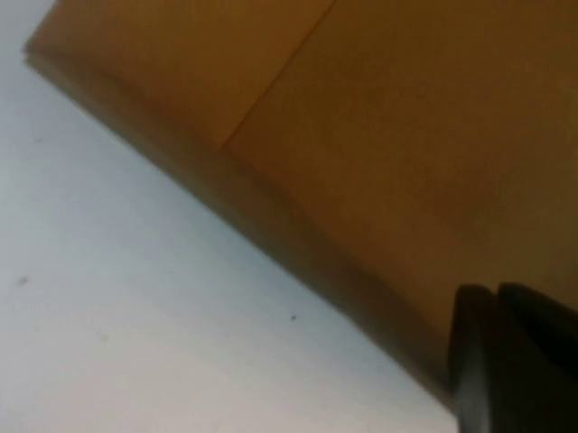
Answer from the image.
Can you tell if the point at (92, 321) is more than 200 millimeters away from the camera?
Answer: Yep.
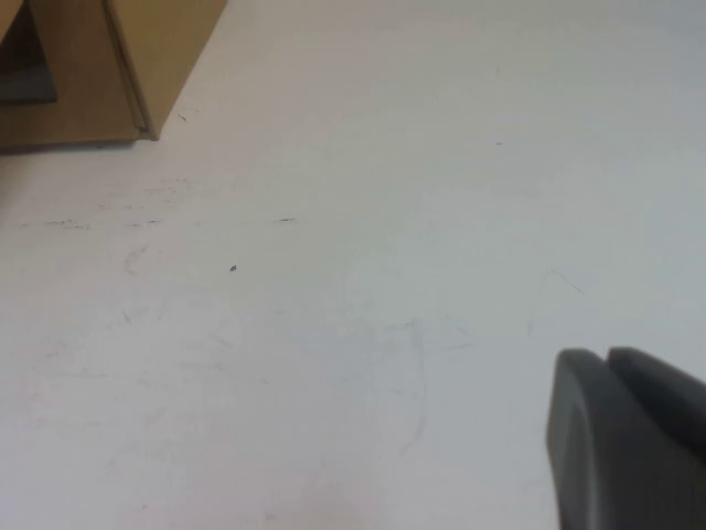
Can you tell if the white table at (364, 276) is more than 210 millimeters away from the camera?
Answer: Yep.
